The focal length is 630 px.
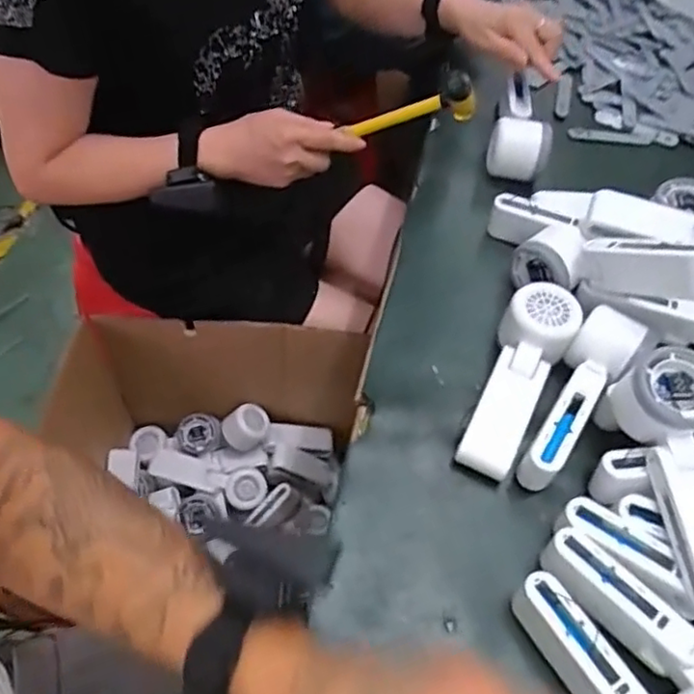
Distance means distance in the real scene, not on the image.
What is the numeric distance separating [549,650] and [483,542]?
79mm

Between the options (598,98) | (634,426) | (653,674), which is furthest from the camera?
(598,98)

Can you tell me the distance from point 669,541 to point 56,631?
1.660 feet

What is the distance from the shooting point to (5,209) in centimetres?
150.9

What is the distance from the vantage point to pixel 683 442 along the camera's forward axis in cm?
42.7

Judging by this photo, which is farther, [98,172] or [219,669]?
[98,172]

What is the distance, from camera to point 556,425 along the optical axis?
45.6 centimetres

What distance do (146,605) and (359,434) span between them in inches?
8.36

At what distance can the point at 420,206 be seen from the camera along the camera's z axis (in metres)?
0.643

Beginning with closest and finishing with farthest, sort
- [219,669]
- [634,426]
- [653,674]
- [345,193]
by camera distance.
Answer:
[219,669] < [653,674] < [634,426] < [345,193]

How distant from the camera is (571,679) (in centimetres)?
39.4

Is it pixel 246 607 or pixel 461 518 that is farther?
pixel 461 518

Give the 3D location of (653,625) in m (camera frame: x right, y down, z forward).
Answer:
(0.187, 0.169, 0.383)

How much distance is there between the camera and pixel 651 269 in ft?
1.572

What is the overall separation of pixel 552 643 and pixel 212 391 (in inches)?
24.54

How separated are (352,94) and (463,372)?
0.862 metres

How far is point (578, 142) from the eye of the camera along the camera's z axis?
0.709 m

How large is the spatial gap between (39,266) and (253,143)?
1039mm

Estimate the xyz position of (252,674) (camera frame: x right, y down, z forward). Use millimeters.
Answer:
(-46, 157, 302)

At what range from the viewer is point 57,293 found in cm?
141.3

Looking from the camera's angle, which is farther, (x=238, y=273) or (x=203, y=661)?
(x=238, y=273)

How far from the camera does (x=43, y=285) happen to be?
55.74 inches

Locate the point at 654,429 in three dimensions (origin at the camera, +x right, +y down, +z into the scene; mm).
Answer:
(215, 58, 440)
